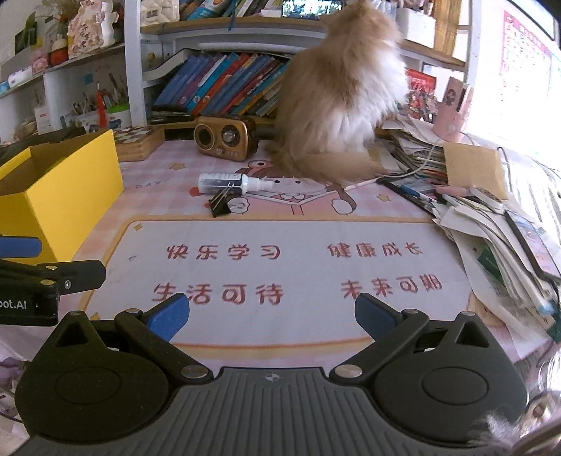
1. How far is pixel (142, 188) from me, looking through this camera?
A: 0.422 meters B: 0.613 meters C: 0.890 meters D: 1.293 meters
A
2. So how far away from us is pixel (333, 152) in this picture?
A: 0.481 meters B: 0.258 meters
A
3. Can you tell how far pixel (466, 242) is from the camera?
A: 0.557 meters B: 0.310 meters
B
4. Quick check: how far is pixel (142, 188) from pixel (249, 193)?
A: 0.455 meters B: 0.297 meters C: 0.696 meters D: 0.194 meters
D
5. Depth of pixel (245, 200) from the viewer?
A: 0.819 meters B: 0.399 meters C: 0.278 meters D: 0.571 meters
B
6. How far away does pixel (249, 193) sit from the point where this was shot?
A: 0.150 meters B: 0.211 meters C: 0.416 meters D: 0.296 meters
C
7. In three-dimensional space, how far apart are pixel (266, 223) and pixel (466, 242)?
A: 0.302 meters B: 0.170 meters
A
